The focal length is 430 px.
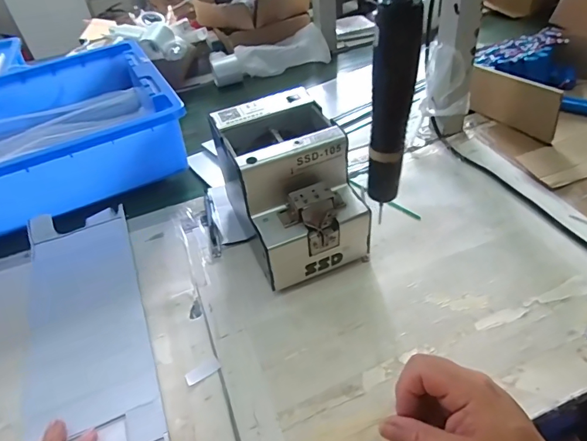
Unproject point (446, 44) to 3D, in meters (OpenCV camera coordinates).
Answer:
(0.217, -0.250, 0.610)

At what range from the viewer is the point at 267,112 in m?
0.507

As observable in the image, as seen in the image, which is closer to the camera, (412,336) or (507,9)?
(412,336)

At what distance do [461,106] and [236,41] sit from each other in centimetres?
54.7

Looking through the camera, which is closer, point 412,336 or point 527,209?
point 412,336

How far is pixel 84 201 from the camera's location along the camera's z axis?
614 millimetres

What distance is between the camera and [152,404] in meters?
0.413

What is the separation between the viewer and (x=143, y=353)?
459 millimetres

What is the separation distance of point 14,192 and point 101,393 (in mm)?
306

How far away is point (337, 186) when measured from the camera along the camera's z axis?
501mm

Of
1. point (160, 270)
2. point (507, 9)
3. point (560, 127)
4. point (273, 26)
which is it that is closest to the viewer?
point (160, 270)

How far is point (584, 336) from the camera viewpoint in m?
0.419

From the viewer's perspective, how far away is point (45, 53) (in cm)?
235.2

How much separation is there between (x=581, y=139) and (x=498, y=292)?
33.3 centimetres

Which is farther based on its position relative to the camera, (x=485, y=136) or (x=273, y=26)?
(x=273, y=26)

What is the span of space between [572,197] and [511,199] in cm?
7.4

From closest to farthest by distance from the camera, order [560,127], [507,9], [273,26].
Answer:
[560,127] → [273,26] → [507,9]

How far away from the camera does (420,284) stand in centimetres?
48.9

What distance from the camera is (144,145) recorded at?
0.615 meters

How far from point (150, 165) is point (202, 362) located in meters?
0.325

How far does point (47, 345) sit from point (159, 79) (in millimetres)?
440

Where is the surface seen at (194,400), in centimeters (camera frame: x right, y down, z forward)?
(-9.5, 17.4, 41.3)

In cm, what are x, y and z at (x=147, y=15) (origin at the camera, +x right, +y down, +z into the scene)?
(-33.9, -47.5, 99.5)
